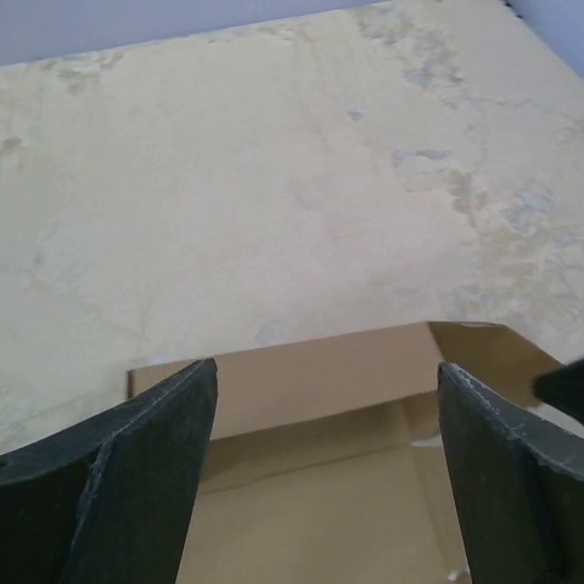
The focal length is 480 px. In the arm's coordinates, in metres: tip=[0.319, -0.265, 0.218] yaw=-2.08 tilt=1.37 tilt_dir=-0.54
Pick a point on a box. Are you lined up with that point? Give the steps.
Box: pixel (326, 483)
Spot straight below the gripper: (291, 480)
Offset right in the picture: about 0.024 m
Offset up in the picture: about -0.002 m
Picture right, in the arm's axes = (cos(yaw), sin(yaw)) = (cos(-2.08), sin(-2.08)) = (-0.487, -0.873)
Picture up, in the arm's axes = (-sin(yaw), cos(yaw)) = (0.873, -0.487)
Move = offset right * picture right + offset up * picture up = 0.024 * (-0.487, -0.873) + (-0.002) * (0.873, -0.487) = (-0.013, -0.020) m
Target = tip + move = (0.319, -0.265) + (-0.013, -0.020) = (0.306, -0.285) m
Length of the move = sqrt((-0.013)^2 + (-0.020)^2) = 0.024 m
Lined up (within 0.02 m)? 0.024 >= 0.02, so no
